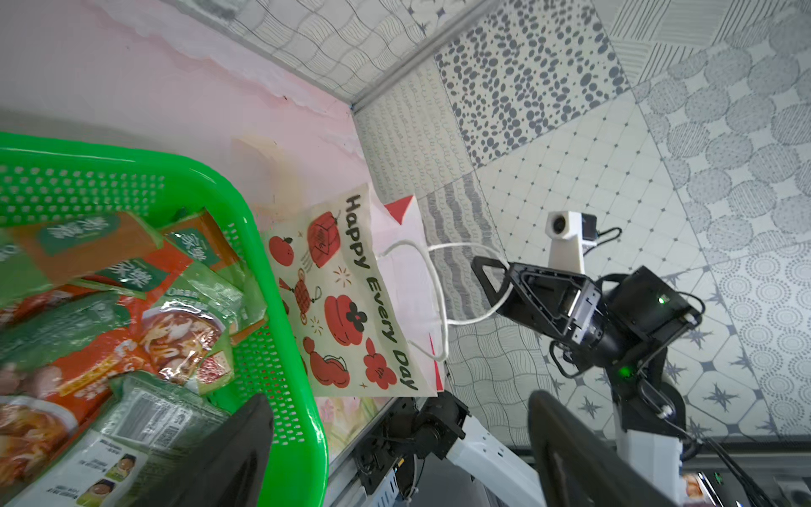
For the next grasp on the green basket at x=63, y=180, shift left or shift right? left
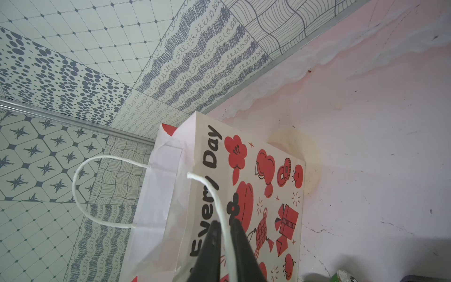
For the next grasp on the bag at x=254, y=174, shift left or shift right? right
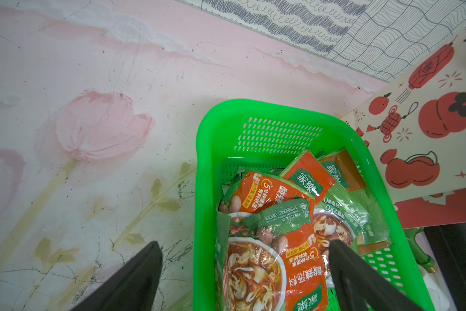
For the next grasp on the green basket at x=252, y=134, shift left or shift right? right
